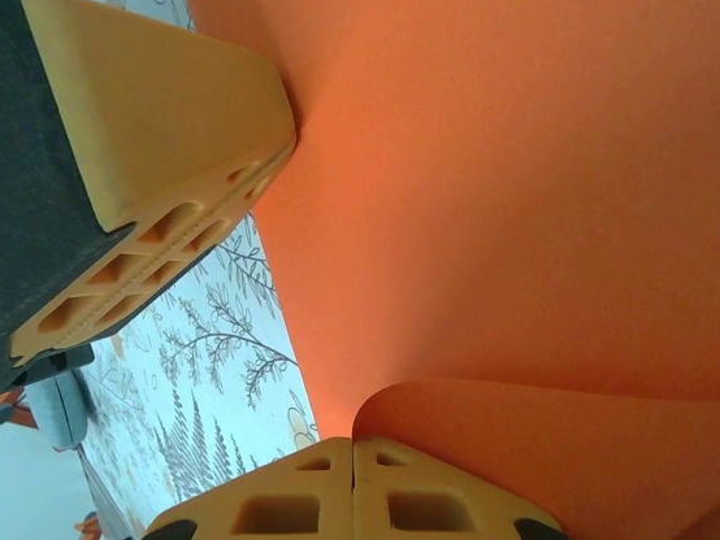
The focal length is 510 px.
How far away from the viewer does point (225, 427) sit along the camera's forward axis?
17.3cm

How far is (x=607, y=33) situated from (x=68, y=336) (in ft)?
0.318

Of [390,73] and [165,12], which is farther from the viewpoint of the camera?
[165,12]

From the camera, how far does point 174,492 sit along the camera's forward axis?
0.857ft

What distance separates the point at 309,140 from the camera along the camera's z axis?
9.4cm

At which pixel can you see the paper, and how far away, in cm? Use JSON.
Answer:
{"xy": [545, 460], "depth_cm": 6.7}

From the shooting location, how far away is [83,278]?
75mm

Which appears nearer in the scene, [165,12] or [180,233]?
[180,233]

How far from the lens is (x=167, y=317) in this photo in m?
0.190

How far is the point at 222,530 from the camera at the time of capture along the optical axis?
2.43 inches

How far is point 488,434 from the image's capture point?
0.073 metres

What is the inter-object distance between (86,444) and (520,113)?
598 millimetres

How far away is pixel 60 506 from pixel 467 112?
73.9 cm

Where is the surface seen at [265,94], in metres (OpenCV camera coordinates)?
(-0.016, -0.031, 0.089)

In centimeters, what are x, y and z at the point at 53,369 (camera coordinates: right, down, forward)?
(-7.5, 2.4, 12.3)

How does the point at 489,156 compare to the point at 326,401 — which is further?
the point at 326,401

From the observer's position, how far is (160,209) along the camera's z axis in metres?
0.075
